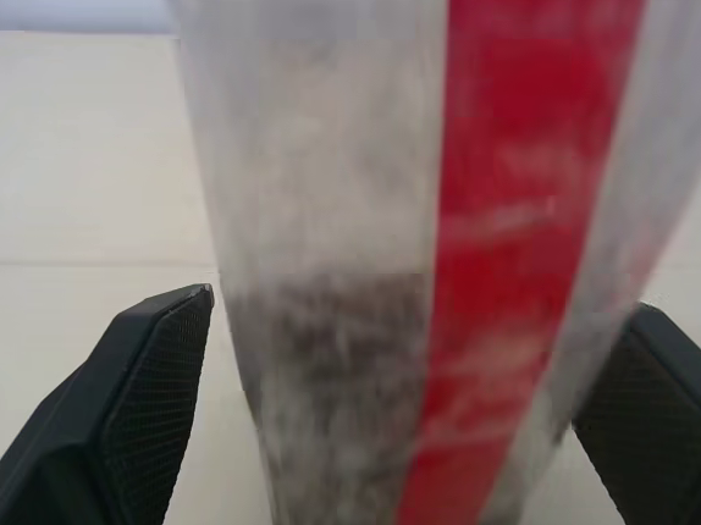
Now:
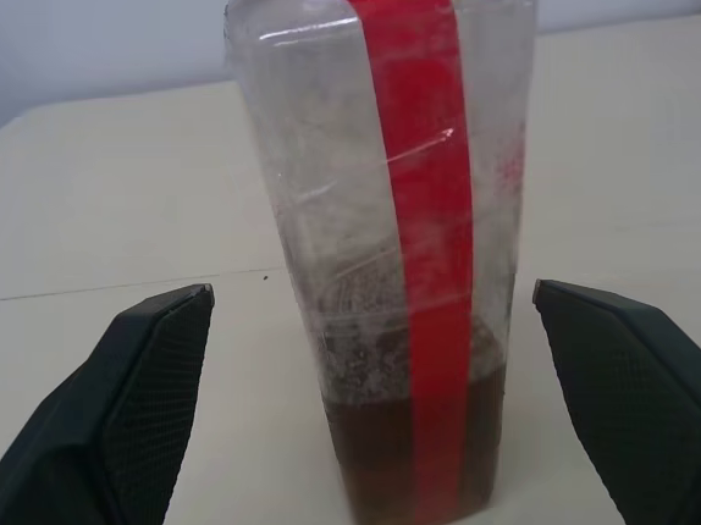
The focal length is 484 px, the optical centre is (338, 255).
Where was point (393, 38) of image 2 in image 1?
moved
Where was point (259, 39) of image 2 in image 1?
moved
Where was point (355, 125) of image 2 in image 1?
moved
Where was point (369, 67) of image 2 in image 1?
moved
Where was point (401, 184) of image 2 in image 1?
moved
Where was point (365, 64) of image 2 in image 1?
moved
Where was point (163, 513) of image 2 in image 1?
on the gripper
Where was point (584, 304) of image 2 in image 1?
on the gripper
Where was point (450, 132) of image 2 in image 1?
moved
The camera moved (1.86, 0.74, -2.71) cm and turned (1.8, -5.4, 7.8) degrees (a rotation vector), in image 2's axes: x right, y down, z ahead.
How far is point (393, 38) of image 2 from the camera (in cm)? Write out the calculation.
In image 1: it moved, so can't triangulate
Estimated depth ≈ 6.4 cm
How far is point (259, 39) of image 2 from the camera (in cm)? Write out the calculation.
In image 1: it moved, so can't triangulate
Estimated depth ≈ 6.9 cm
